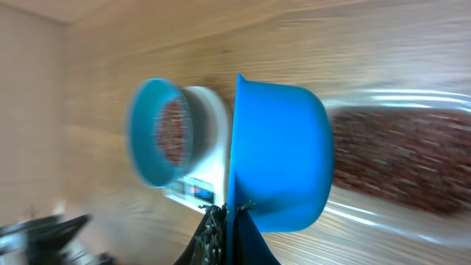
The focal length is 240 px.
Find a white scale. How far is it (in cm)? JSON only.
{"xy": [199, 190], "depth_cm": 42.0}
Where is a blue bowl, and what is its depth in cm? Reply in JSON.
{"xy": [157, 91], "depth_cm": 39.8}
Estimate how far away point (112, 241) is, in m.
0.675
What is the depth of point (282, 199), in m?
0.104
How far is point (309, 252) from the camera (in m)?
0.316
